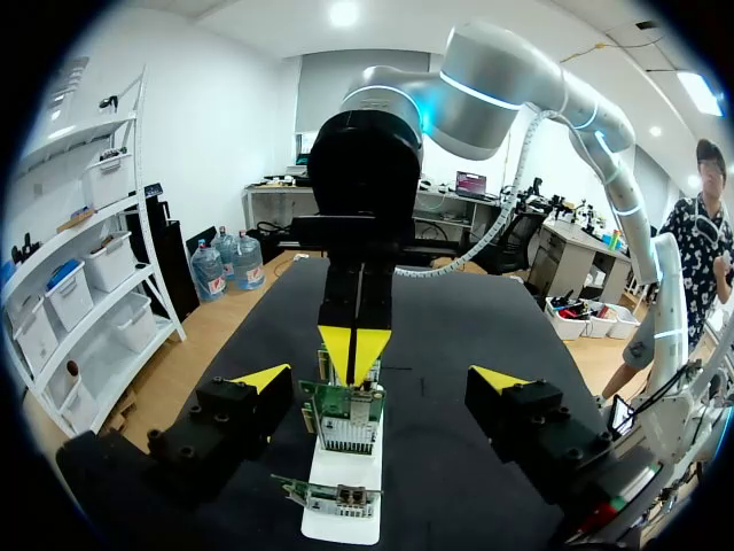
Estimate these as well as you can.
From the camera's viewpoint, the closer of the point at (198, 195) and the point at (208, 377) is the point at (208, 377).
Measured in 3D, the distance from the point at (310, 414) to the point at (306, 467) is 0.113 meters.
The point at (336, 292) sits 0.158 meters from the camera.
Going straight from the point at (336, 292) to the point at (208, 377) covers 0.315 meters.
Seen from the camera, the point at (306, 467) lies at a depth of 0.210 meters.
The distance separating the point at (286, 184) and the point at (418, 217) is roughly 1.539 meters.
